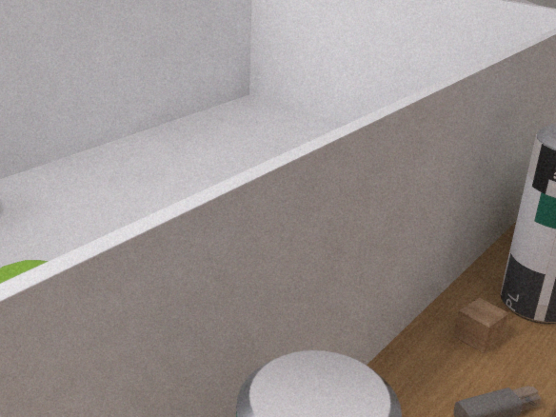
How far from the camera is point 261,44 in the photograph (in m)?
0.87

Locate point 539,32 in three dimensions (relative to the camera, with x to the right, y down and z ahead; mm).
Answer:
(245, -165, 656)

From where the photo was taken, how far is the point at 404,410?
41.0 cm

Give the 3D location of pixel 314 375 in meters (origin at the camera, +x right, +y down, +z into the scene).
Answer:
(0.012, 0.055, 0.233)

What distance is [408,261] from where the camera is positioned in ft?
1.47

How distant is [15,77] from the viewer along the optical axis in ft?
2.08

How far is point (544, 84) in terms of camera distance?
0.57m

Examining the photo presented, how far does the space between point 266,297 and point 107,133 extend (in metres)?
0.47

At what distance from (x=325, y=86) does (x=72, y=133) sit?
0.29 metres

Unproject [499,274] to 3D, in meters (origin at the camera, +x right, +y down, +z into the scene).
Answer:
(0.174, 0.052, 0.549)

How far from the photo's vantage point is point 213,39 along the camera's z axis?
0.82 metres

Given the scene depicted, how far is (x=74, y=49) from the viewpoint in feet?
2.21

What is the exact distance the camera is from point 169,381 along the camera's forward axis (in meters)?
0.28

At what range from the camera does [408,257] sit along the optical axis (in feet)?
1.46
